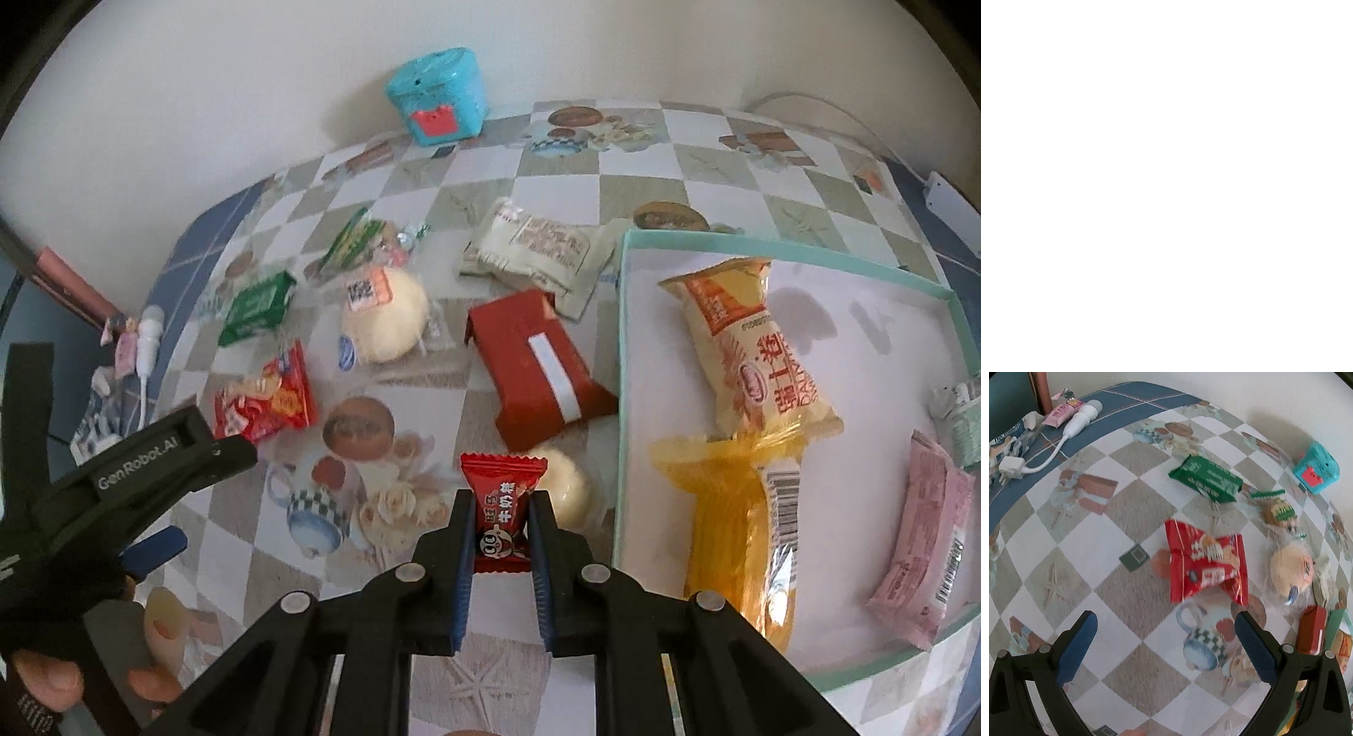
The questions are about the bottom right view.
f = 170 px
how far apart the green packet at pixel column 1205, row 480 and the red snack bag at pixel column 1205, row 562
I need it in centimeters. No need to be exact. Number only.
10
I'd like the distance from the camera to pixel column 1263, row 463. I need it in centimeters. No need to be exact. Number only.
25
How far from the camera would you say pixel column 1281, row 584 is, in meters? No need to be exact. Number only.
0.15
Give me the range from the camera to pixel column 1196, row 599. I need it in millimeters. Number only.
161
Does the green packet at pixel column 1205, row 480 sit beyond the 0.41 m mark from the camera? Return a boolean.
false
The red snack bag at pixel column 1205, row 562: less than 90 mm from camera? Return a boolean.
false
